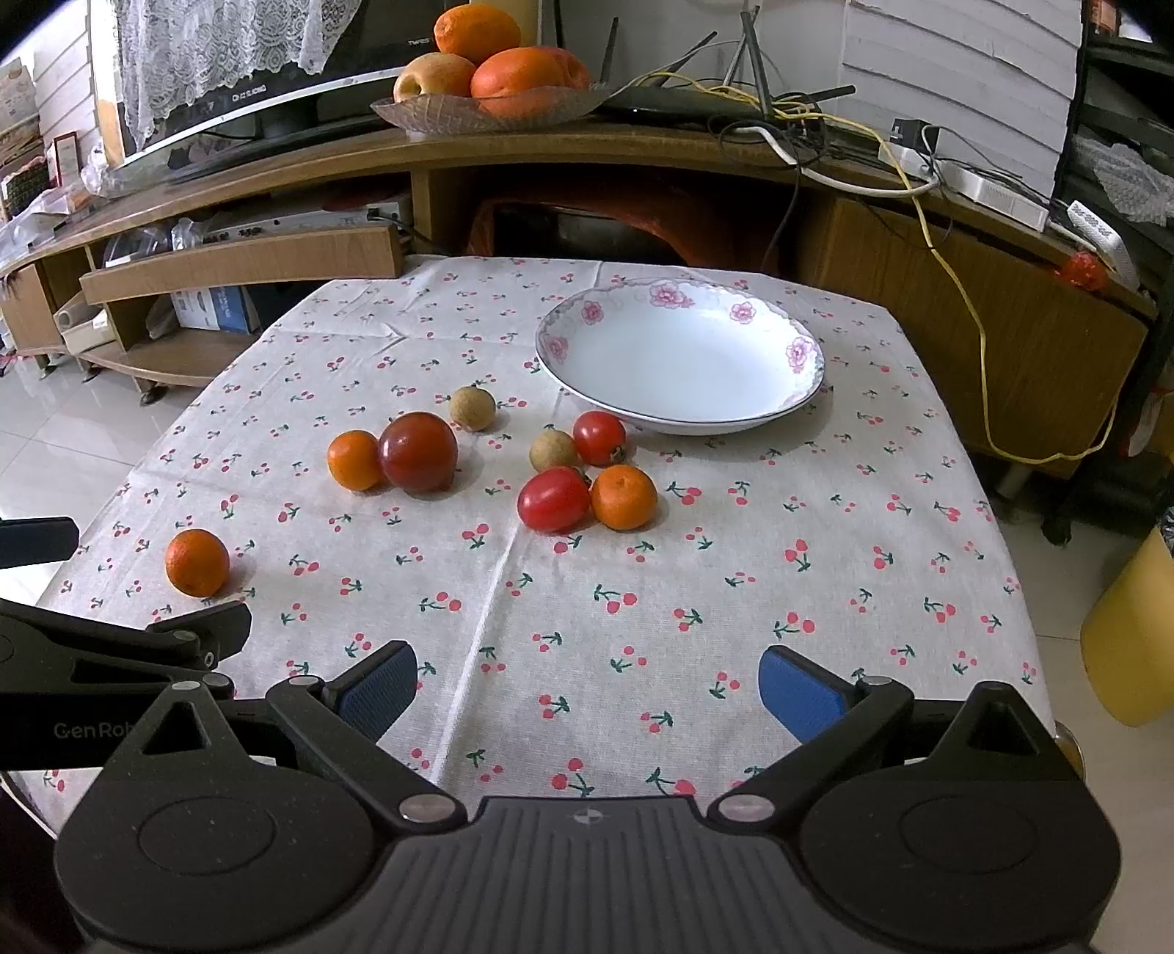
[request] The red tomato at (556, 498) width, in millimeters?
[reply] 36mm
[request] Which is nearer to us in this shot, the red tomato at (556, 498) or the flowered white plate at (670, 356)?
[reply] the red tomato
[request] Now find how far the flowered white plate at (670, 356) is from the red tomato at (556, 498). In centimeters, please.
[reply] 16.5cm
